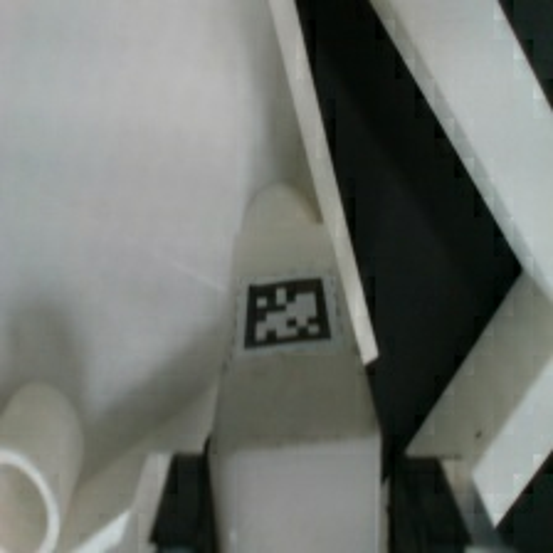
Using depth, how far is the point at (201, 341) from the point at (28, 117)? 7.6 cm
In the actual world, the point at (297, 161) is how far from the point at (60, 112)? 8.4 cm
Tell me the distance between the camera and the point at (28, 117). 13.6 cm
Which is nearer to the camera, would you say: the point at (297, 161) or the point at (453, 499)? the point at (453, 499)
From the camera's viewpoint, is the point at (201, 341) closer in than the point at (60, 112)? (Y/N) N
